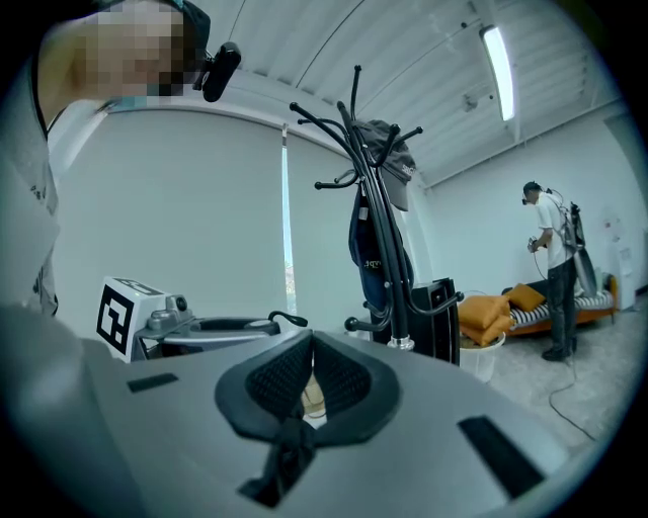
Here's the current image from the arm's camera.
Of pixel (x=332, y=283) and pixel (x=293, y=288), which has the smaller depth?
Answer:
Pixel (x=293, y=288).
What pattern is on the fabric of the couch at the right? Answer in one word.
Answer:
Striped
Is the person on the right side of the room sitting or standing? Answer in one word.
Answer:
Standing
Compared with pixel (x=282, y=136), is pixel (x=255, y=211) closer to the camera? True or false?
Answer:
True.
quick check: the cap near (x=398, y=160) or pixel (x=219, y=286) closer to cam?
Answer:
The cap near (x=398, y=160).
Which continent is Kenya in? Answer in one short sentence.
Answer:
Kenya is in Africa.
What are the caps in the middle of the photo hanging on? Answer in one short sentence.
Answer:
The caps are hanging on a black coat rack.
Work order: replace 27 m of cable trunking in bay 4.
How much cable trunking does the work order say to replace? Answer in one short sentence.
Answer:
The work order says to replace 27 m of cable trunking.
